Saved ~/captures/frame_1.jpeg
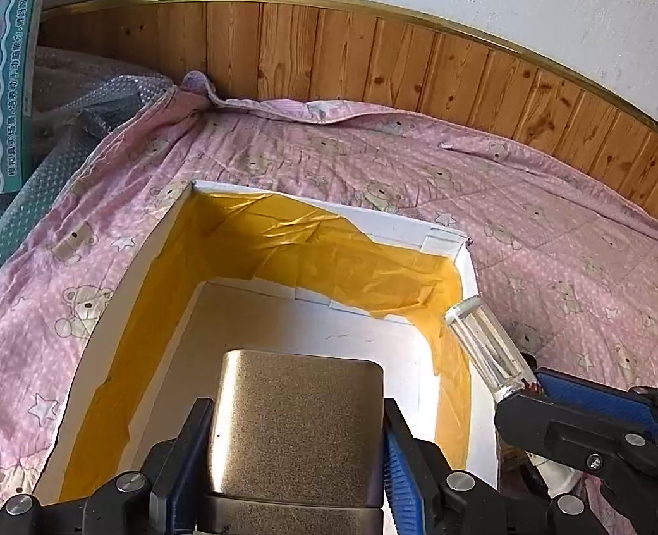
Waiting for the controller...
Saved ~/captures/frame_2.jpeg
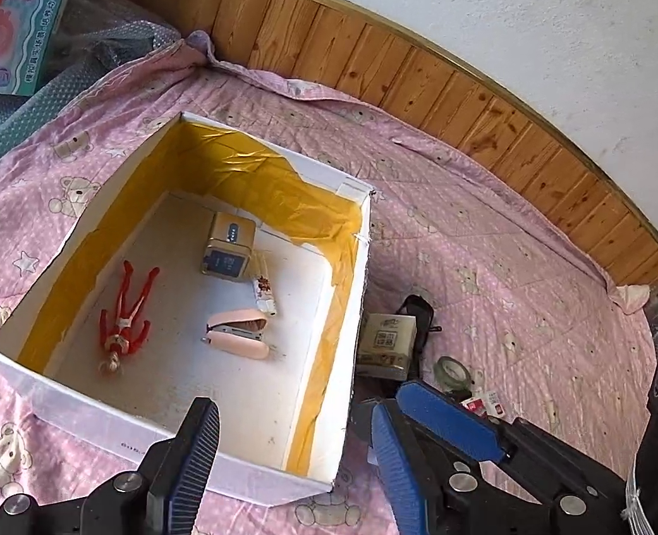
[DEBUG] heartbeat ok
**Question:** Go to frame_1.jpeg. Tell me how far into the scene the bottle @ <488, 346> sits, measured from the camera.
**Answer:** 128 mm

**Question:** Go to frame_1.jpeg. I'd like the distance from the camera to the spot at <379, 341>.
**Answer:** 356 mm

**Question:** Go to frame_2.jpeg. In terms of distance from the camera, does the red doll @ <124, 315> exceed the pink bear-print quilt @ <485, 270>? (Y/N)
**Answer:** N

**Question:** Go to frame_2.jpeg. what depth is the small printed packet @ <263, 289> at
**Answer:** 406 mm

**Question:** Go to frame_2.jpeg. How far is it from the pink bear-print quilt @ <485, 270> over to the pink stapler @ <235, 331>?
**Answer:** 439 mm

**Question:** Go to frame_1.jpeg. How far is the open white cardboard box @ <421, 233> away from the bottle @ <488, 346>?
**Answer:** 183 mm

